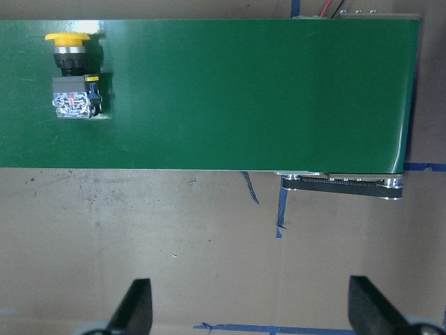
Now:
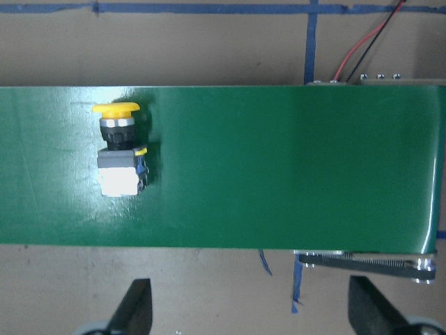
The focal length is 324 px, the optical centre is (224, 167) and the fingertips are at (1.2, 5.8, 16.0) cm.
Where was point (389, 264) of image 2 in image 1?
[362, 184]
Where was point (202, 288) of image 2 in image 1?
[195, 216]
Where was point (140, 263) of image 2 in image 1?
[138, 194]
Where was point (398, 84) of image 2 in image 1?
[373, 17]
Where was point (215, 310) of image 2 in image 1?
[207, 236]
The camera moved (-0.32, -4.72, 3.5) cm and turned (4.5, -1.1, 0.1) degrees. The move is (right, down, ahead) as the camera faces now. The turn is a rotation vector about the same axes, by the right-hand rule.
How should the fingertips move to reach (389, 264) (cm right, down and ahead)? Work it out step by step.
Same point in image 1: (362, 184)
Lens distortion: small
With the camera's turn undone = (362, 184) rotated by (-4.5, 1.1, -0.1) degrees = (371, 210)
Disparity in y = 210 - 264 = -54 px
Pixels from centre = 210 - 167 = 43 px
Depth = (focal length × move down - pixels from centre × move ahead) / disparity = (324 × (-4.72) - 43 × 3.5) / (-54) = (-1529.28 - 150.5) / (-54) = -1679.78 / (-54) = 31.1 cm
Right of the camera = (x - centre x) × depth / focal length = (389 - 224) × 31.1 / 324 = 15.8 cm
Down from the camera = (y - centre y) × depth / focal length = (264 - 167) × 31.1 / 324 = 9.3 cm
Offset = (right, down, depth) - fingertips = (15.8, 9.3, 31.1) - (1.2, 5.8, 16.0) = (14.6, 3.5, 15.1) cm
Between the fingers? no
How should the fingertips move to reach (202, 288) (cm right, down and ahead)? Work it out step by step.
Same point in image 1: (195, 216)
Lens distortion: small
With the camera's turn undone = (195, 216) rotated by (-4.5, 1.1, -0.1) degrees = (201, 242)
Disparity in y = 242 - 288 = -46 px
Pixels from centre = 242 - 167 = 75 px
Depth = (focal length × move down - pixels from centre × move ahead) / disparity = (324 × (-4.72) - 75 × 3.5) / (-46) = (-1529.28 - 262.5) / (-46) = -1791.78 / (-46) = 39.0 cm
Right of the camera = (x - centre x) × depth / focal length = (202 - 224) × 39.0 / 324 = -2.6 cm
Down from the camera = (y - centre y) × depth / focal length = (288 - 167) × 39.0 / 324 = 14.6 cm
Offset = (right, down, depth) - fingertips = (-2.6, 14.6, 39.0) - (1.2, 5.8, 16.0) = (-3.8, 8.8, 23.0) cm
Between the fingers? no
